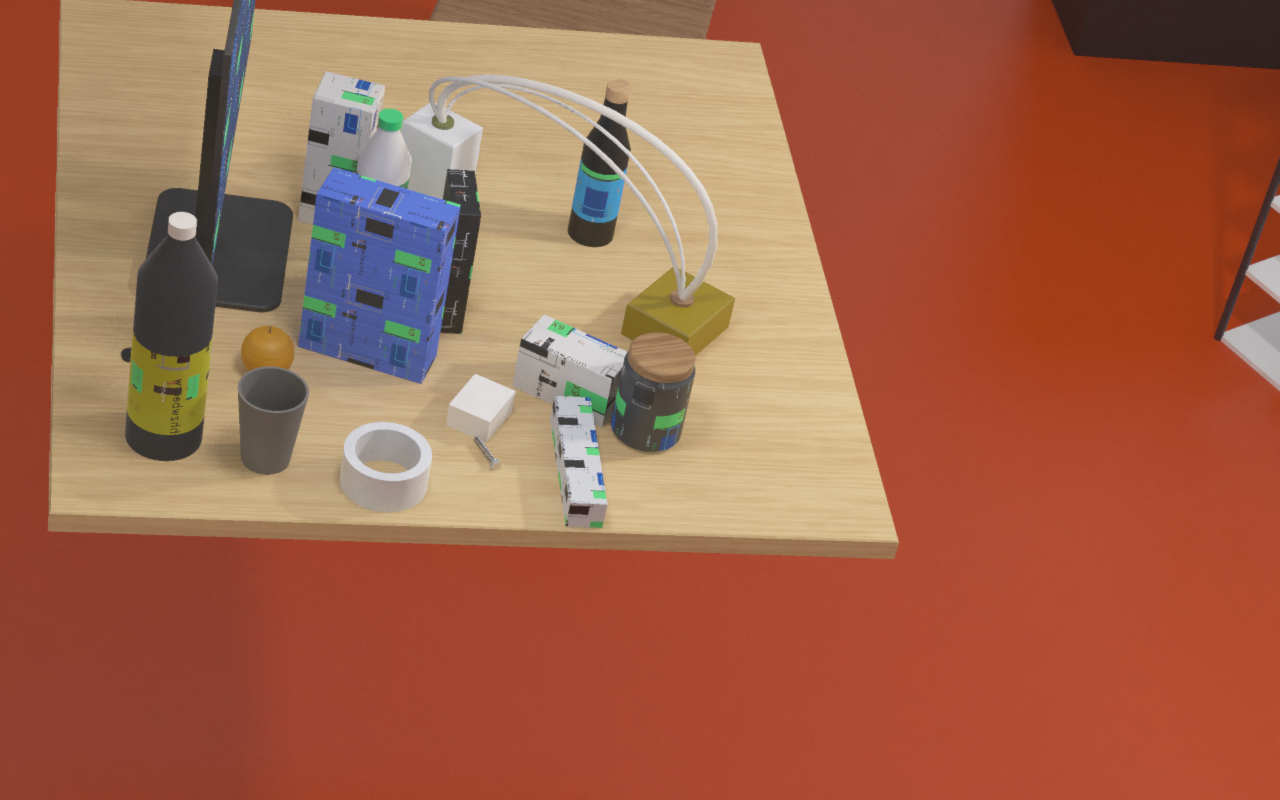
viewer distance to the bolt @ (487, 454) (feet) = 11.8
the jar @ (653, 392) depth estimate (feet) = 11.8
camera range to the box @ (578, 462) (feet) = 11.7
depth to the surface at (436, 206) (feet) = 11.7
